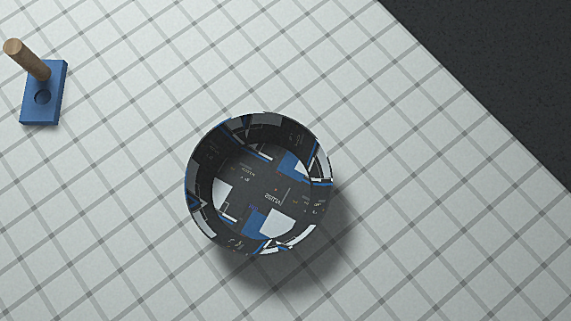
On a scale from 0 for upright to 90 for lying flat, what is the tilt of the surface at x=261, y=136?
28°
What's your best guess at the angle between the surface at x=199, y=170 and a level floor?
65°
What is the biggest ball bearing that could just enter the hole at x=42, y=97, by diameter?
0.016 m
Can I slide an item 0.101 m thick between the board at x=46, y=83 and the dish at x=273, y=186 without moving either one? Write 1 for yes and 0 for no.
1
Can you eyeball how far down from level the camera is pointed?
73°
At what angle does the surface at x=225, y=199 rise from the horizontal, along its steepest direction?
0°
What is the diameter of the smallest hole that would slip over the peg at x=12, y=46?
0.016 m
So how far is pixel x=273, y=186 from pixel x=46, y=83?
0.235 m
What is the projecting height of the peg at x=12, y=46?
0.050 m
